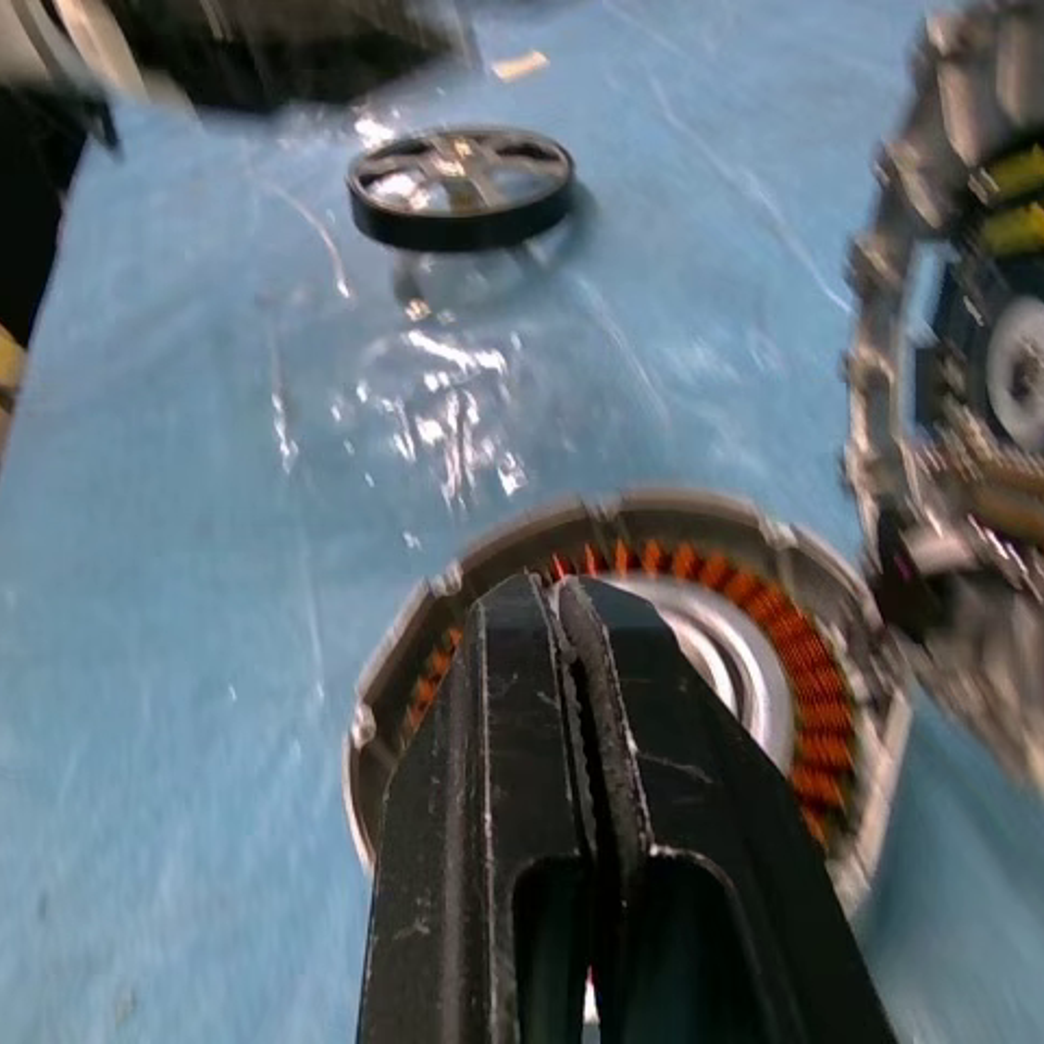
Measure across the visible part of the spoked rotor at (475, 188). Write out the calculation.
True span ≈ 8.2 cm
Endpoints: (349, 196), (573, 183)
Span in the image = √((573 − 349)² + (196 − 183)²) = 224 px
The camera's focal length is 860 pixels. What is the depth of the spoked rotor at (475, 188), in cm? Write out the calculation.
Distance = focal length × true span / span in the image = 860 × 8.2 / 224 = 31.5 cm
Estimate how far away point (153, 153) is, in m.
0.528
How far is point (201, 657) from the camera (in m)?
0.234
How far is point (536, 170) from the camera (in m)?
0.312
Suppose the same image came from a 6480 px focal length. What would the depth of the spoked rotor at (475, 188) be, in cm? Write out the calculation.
Distance = focal length × true span / span in the image = 6480 × 8.2 / 224 = 237.2 cm
